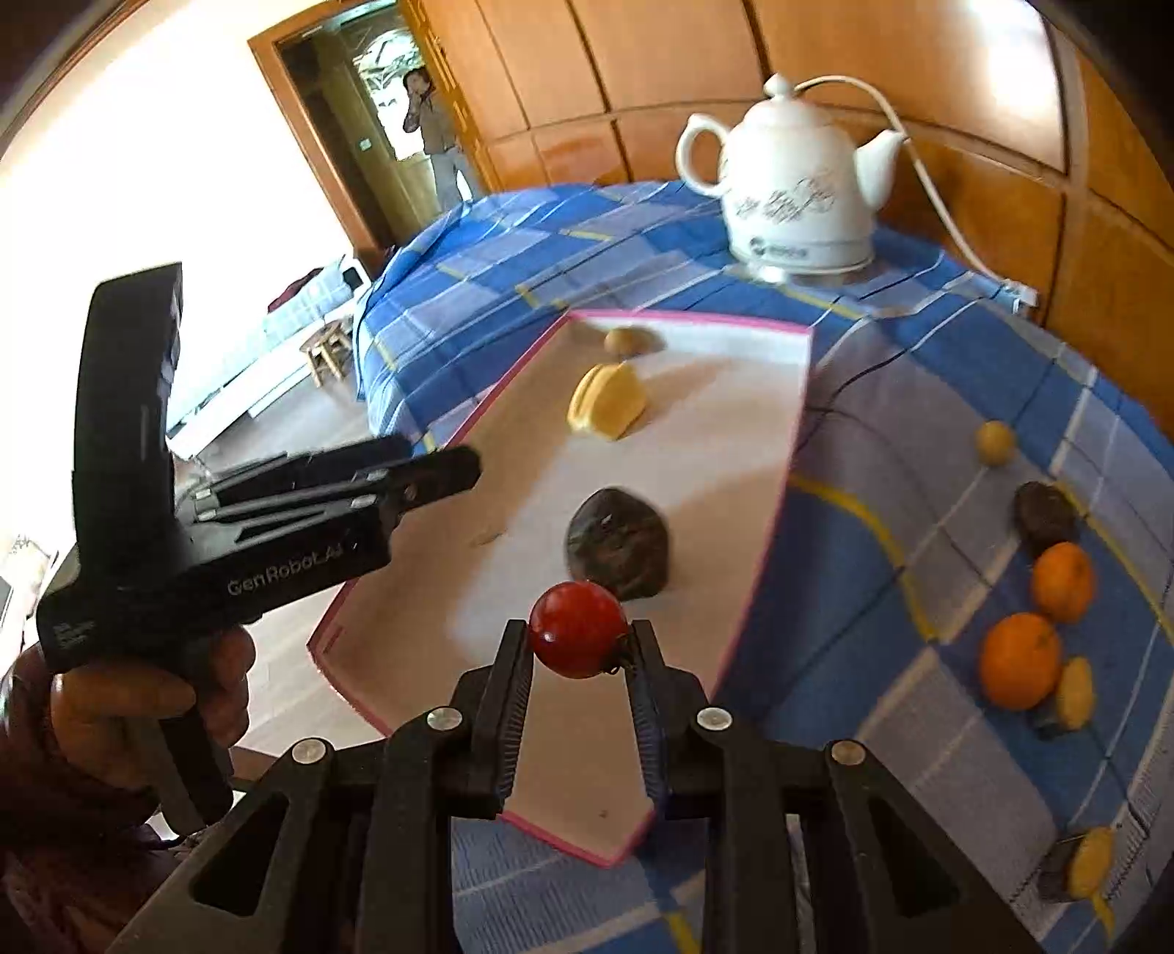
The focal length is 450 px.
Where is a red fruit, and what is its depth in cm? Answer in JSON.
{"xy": [578, 628], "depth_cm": 10.6}
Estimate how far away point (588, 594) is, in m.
0.111
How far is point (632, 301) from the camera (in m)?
0.371
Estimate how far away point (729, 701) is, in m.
0.151
